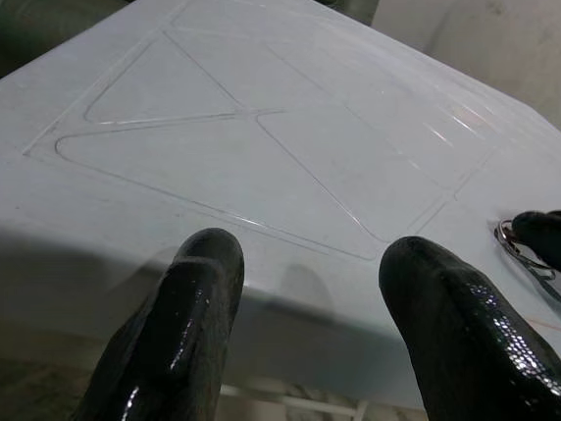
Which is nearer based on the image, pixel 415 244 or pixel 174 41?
pixel 415 244

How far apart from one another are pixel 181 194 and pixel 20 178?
50mm

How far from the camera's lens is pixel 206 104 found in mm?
218

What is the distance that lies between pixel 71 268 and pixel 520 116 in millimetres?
782

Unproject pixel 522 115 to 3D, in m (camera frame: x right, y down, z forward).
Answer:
(0.444, -0.174, 0.722)

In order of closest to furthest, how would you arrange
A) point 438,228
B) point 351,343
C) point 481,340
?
point 481,340
point 351,343
point 438,228

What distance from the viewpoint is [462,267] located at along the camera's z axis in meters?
0.077

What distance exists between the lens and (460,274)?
74mm

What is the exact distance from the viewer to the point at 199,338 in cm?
6.3

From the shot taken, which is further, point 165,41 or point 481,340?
point 165,41

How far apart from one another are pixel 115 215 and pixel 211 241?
41mm

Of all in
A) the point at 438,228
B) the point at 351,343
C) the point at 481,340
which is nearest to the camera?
the point at 481,340

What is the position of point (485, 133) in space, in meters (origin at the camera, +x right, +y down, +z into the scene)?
(0.243, -0.090, 0.467)

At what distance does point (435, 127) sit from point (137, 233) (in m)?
0.348

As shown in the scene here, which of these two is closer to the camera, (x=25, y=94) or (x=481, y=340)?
(x=481, y=340)

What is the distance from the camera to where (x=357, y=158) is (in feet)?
0.804

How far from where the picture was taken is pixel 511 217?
274mm

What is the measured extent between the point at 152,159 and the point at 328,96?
202 mm

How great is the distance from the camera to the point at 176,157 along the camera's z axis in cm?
16.5

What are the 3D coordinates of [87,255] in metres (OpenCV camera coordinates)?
(-0.055, 0.013, 0.114)

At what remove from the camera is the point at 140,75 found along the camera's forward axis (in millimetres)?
214

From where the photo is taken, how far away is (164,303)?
0.066 meters

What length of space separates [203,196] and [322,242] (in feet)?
0.164
